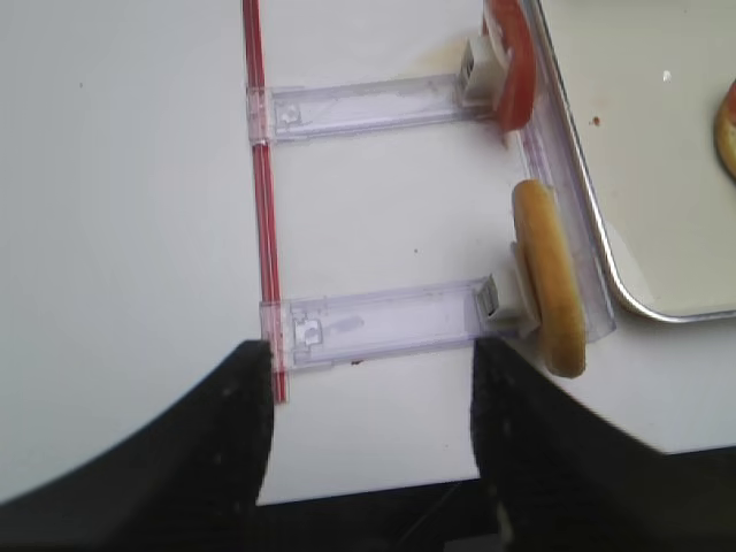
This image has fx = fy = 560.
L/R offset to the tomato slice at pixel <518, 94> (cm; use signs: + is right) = 8.1
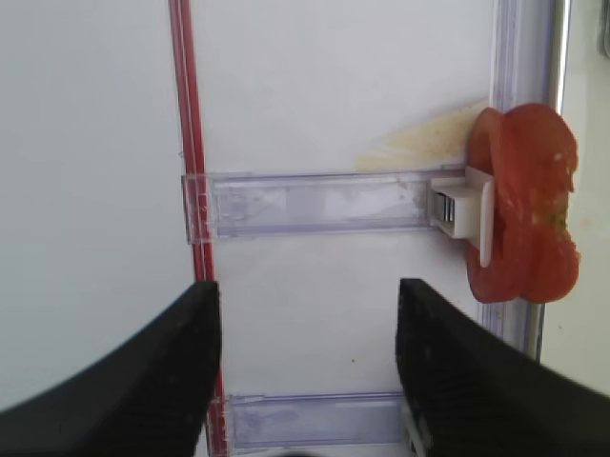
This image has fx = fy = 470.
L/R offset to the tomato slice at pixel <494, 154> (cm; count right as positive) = 8.3
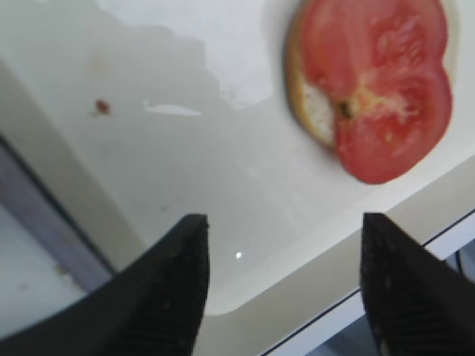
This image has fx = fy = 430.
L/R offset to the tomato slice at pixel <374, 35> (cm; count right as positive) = 3.3
